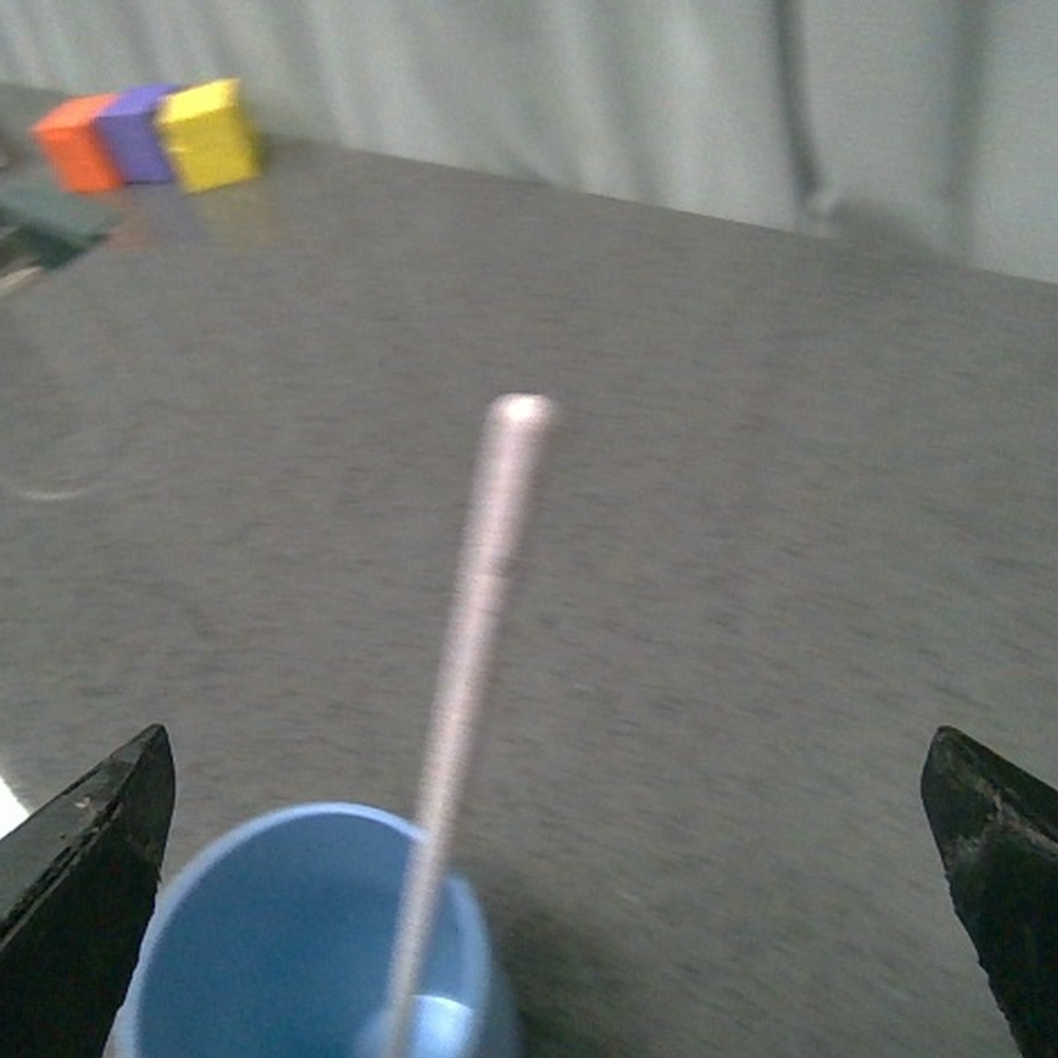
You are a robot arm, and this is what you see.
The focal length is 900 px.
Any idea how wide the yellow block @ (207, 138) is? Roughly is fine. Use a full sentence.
The yellow block @ (207, 138) is approximately 7 centimeters in width.
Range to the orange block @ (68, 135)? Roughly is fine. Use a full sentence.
From the viewpoint of this photo, the orange block @ (68, 135) is 77 centimeters away.
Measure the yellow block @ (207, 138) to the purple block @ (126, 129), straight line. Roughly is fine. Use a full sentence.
Measured in 3D, the distance from the yellow block @ (207, 138) to the purple block @ (126, 129) is 9 centimeters.
